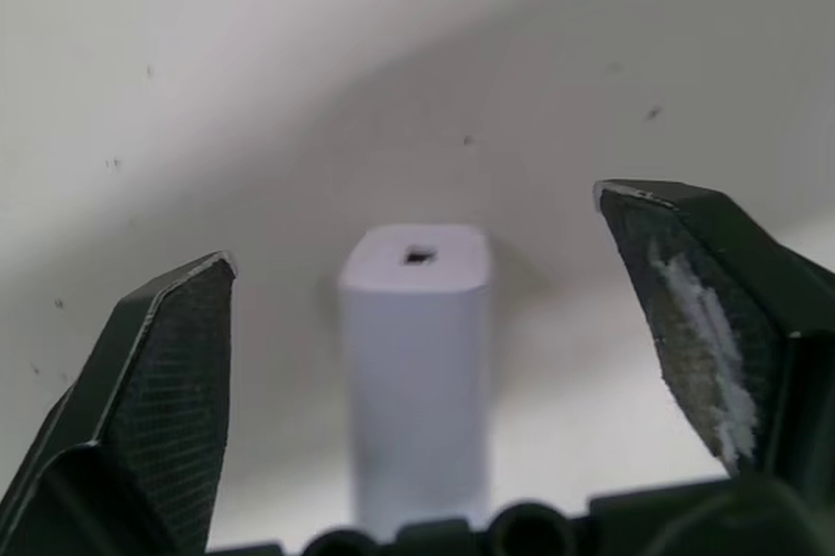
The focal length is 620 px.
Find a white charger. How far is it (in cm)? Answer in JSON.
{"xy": [416, 366], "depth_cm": 9.1}
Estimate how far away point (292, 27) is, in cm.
11.3
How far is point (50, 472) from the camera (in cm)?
6.1
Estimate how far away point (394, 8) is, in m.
0.11
